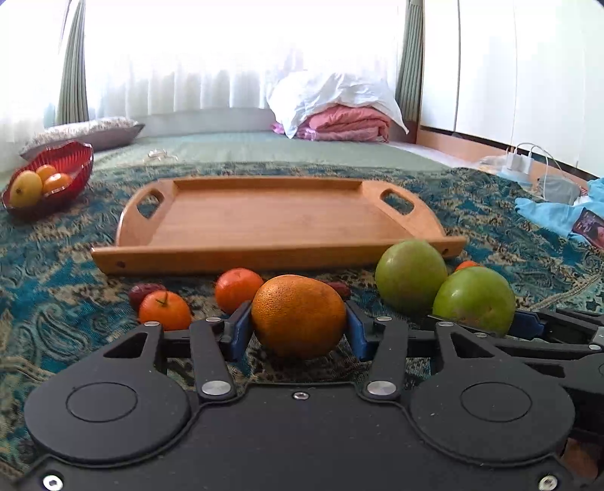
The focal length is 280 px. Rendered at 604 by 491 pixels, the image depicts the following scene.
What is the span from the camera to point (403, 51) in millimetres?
1530

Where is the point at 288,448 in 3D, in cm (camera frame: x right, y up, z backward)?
(-0.2, -4.0, -4.2)

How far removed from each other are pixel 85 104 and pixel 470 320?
6.411 ft

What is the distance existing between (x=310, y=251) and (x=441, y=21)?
1803 millimetres

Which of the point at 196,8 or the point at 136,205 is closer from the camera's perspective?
the point at 136,205

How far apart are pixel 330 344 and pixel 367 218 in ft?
0.85

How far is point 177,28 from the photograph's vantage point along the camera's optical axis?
122.3 cm

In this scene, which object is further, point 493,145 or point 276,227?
point 493,145

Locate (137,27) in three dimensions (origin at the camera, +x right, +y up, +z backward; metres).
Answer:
(-0.990, 1.279, -1.137)

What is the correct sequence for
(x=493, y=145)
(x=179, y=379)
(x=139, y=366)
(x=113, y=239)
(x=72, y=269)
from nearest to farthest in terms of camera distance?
(x=139, y=366) < (x=179, y=379) < (x=72, y=269) < (x=113, y=239) < (x=493, y=145)

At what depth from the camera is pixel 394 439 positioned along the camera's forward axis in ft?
0.14

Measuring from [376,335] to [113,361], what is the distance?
0.09m

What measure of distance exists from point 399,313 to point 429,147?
5.538 ft

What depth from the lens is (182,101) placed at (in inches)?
57.29

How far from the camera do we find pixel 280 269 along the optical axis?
0.796 feet

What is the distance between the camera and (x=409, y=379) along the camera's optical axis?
0.455 ft

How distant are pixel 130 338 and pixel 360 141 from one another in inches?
59.91

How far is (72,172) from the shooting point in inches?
17.48

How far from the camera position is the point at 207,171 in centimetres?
57.3

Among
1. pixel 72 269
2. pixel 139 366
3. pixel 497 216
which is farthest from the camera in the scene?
pixel 497 216

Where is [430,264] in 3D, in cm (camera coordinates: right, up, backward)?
(9.5, -2.0, -18.9)

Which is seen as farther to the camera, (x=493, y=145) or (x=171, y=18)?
(x=171, y=18)

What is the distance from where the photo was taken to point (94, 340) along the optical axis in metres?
0.14
